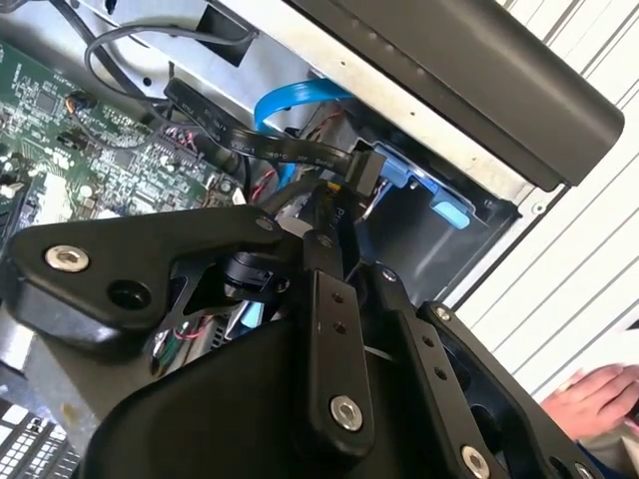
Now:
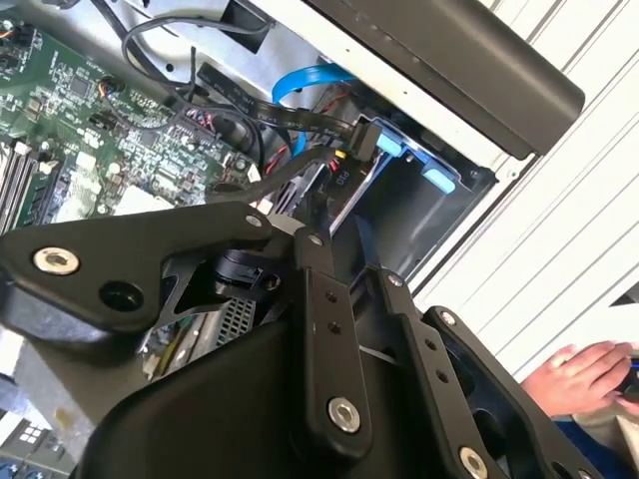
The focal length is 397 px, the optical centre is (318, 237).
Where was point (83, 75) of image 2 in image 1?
[50, 90]
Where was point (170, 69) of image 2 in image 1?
[147, 83]
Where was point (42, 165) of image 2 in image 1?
[4, 188]
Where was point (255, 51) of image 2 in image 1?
[236, 64]
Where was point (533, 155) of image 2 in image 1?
[563, 186]
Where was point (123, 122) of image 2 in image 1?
[95, 141]
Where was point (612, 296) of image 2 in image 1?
[628, 321]
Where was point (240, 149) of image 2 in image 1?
[225, 170]
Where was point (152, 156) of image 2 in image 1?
[128, 177]
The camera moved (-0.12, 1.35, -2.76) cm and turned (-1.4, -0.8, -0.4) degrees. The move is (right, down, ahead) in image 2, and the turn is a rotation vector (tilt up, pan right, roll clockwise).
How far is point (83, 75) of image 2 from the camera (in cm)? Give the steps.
In image 1: (50, 90)
Lens distortion: small
With the camera's turn undone = (50, 90) rotated by (1.4, 0.8, 0.4) degrees = (57, 78)
Disparity in x = 57 - 83 = -26 px
Pixels from centre = 57 - 318 = -261 px
Depth = (focal length × move right - pixels from centre × move ahead) / disparity = (397 × (-0.12) - (-261) × (-2.76)) / (-26) = (-47.64 - 720.36) / (-26) = -768 / (-26) = 29.5 cm
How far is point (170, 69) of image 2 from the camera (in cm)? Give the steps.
In image 1: (147, 83)
Lens distortion: small
With the camera's turn undone = (147, 83) rotated by (1.4, 0.8, 0.4) degrees = (153, 71)
Disparity in x = 153 - 170 = -17 px
Pixels from centre = 153 - 318 = -165 px
Depth = (focal length × move right - pixels from centre × move ahead) / disparity = (397 × (-0.12) - (-165) × (-2.76)) / (-17) = (-47.64 - 455.4) / (-17) = -503.04 / (-17) = 29.6 cm
